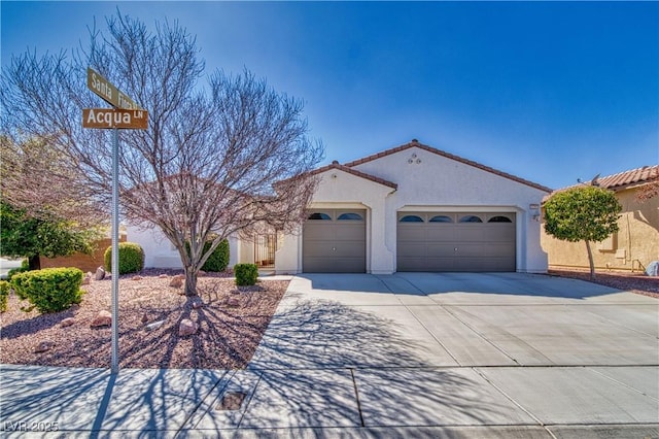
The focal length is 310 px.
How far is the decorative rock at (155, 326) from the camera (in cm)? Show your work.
Opposite edges: (144, 328), (164, 322)
Real span ≈ 39.6 cm
Apparent span = sqrt((164 - 144)^2 + (328 - 322)^2) = 21 px
Depth = focal length * real span / apparent span = 310 * 39.6 / 21 = 584.6 cm
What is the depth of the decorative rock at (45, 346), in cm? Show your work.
Opposite edges: (33, 350), (54, 343)
Real span ≈ 33.9 cm
Apparent span = sqrt((54 - 33)^2 + (350 - 343)^2) = 22 px
Depth = focal length * real span / apparent span = 310 * 33.9 / 22 = 477.7 cm
